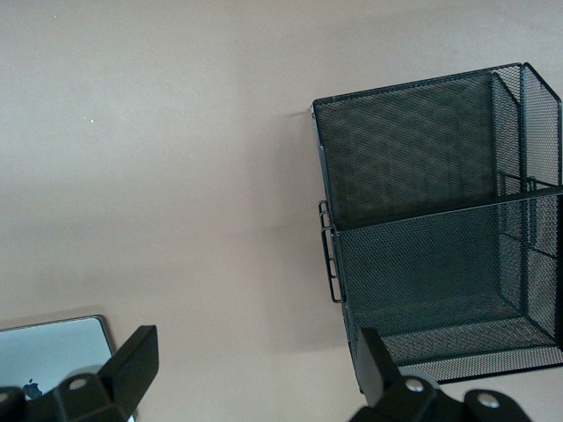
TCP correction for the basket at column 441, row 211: 6.7 inches right; 1.6 inches up
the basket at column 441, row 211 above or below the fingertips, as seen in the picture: above
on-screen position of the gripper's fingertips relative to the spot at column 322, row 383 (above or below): above
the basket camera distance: 13.3 inches
